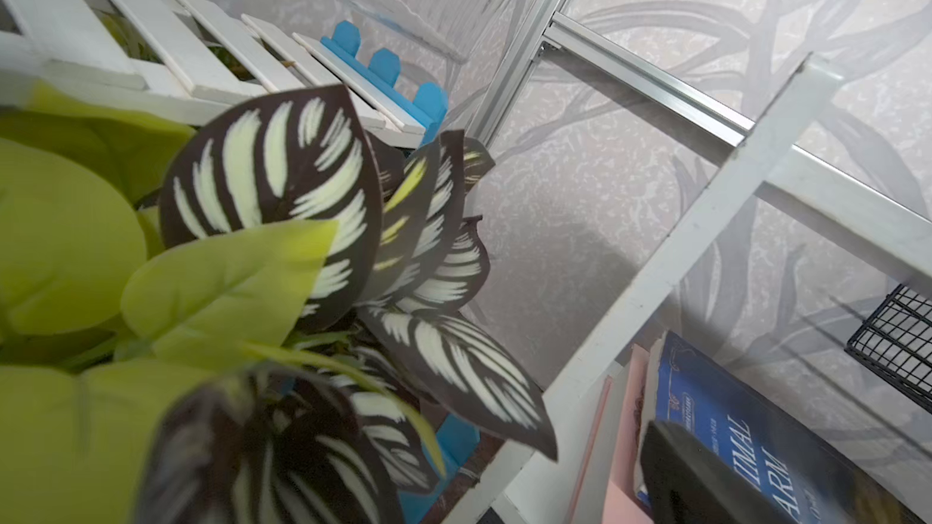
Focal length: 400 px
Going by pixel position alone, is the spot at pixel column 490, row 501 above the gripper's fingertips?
No.
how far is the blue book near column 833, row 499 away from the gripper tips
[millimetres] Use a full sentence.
From the fingertips, the distance to the blue book near column 833, row 499 comes to 253mm.
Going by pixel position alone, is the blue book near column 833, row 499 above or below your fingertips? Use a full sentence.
The blue book near column 833, row 499 appears below the fingertips in the photo.
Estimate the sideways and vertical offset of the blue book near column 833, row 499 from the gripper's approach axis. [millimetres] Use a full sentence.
In gripper coordinates, pointing the fingers straight at the blue book near column 833, row 499 calls for a shift of 204mm right and 135mm down.
